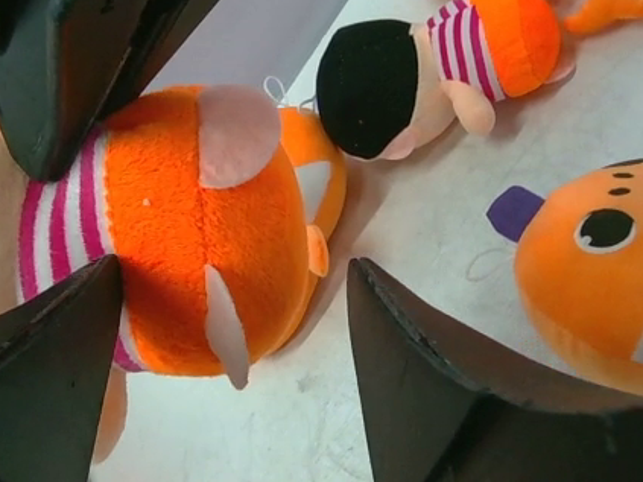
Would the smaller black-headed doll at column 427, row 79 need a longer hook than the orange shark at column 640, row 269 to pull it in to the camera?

Yes

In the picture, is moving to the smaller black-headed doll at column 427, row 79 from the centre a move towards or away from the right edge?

Towards

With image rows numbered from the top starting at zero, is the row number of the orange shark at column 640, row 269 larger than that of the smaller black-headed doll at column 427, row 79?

Yes

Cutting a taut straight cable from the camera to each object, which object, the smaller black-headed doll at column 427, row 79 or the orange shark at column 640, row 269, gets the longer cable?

The smaller black-headed doll

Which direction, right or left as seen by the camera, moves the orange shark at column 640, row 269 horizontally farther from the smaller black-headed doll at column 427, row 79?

Right

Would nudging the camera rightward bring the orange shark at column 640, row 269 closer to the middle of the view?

Yes

